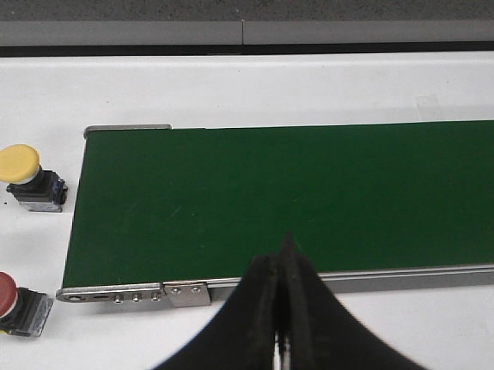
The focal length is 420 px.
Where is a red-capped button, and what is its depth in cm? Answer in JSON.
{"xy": [9, 289], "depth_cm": 31.8}
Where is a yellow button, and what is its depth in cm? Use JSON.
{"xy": [20, 159], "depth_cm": 36.9}
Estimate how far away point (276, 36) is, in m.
0.53
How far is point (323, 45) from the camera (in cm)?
56.4
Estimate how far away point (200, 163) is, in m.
0.39
